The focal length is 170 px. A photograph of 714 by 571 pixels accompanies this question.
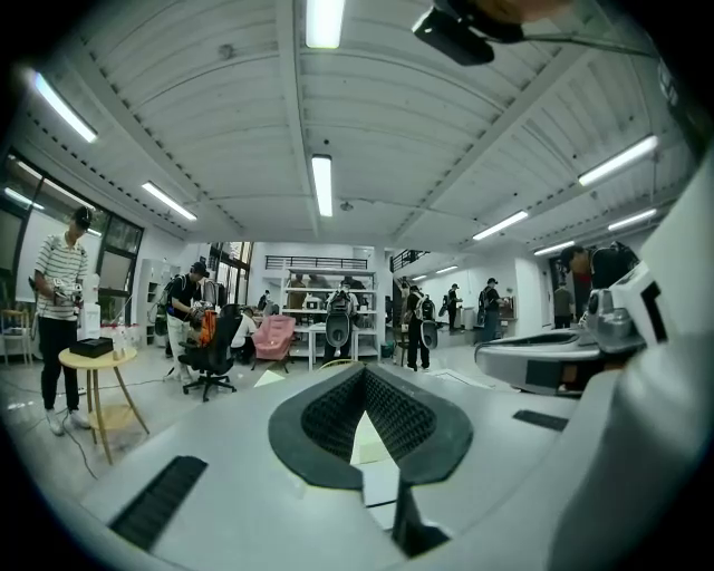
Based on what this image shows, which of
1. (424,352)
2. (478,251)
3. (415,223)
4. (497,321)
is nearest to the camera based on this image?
(424,352)

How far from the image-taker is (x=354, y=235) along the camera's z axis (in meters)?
3.929

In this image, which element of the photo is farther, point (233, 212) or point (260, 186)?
point (233, 212)

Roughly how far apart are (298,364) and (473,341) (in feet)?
14.915

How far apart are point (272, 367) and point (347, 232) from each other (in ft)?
10.430

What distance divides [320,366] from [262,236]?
313.6 cm

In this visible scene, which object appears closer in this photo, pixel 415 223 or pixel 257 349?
pixel 257 349

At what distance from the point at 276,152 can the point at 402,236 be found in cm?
287.4

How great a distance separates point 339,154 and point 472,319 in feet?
18.546

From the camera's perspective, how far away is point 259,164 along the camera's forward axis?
169.7 cm

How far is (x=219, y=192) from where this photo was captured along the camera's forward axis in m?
2.059

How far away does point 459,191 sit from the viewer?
217.1 cm

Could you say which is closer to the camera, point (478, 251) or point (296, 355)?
point (296, 355)

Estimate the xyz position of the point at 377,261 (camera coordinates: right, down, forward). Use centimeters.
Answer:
(43.6, -49.4, 398.3)

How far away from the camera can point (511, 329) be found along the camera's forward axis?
11.204 ft

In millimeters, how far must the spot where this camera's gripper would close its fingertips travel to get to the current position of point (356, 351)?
2676

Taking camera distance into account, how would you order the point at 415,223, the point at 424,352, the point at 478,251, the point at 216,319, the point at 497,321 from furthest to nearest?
1. the point at 478,251
2. the point at 497,321
3. the point at 415,223
4. the point at 424,352
5. the point at 216,319

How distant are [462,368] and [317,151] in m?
3.868

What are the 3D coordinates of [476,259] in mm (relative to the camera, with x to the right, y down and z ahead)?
(3803, -740, 4781)

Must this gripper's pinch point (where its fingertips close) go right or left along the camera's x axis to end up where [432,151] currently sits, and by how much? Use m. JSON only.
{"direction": "right", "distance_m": 0.819}

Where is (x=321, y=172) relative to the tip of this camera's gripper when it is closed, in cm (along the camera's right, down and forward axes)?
(-39.7, -119.5, 143.3)

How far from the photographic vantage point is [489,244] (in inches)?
158.69

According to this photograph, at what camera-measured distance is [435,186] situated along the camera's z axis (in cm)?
215.6

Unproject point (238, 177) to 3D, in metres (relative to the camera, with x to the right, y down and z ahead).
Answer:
(-1.716, -1.480, 1.849)

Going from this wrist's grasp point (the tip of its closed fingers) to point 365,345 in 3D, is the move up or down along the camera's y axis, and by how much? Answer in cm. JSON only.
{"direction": "down", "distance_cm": 138.0}

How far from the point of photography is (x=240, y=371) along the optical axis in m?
2.099

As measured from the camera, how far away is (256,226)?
11.252ft
